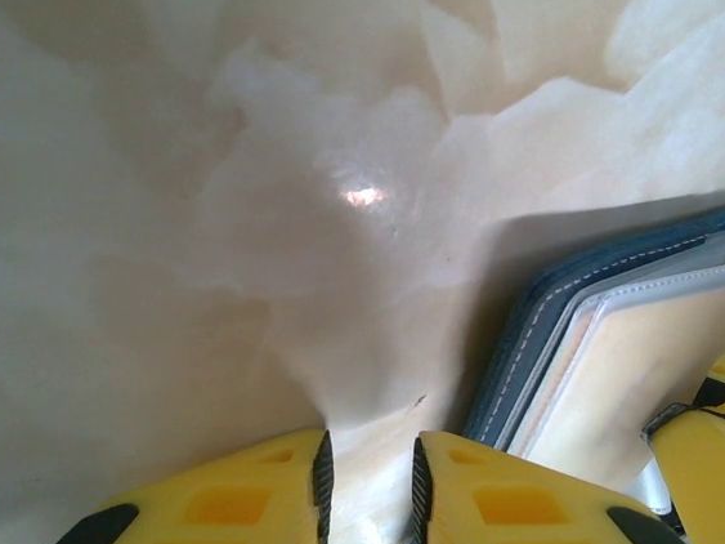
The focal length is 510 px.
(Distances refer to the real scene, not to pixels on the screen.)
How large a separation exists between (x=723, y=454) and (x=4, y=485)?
0.142 metres

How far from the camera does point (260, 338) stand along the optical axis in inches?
2.79

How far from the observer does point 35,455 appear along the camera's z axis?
0.064 meters

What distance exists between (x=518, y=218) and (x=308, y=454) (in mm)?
51

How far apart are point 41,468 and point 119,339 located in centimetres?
2.2

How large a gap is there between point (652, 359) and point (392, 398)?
2.88 inches

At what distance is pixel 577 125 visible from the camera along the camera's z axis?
0.254 feet

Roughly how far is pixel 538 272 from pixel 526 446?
0.152ft

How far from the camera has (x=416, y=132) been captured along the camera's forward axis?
6.4 cm

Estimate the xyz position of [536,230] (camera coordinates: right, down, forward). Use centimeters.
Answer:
(3.0, -0.7, 8.8)

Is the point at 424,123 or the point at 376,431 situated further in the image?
the point at 376,431

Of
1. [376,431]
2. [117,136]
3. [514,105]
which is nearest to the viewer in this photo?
[117,136]

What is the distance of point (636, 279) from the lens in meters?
0.095

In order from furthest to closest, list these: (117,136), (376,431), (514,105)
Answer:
(376,431) > (514,105) > (117,136)

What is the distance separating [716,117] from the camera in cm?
9.5

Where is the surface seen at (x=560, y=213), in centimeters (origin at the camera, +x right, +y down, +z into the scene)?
(3.5, -1.0, 8.8)

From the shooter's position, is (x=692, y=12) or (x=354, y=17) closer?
(x=354, y=17)

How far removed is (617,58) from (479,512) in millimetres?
66

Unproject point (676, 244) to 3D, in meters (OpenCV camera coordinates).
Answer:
(0.067, -0.006, 0.106)

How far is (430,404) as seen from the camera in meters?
0.104

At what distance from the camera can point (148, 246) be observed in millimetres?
55

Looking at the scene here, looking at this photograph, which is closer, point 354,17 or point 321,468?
point 354,17

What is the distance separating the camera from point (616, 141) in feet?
0.277
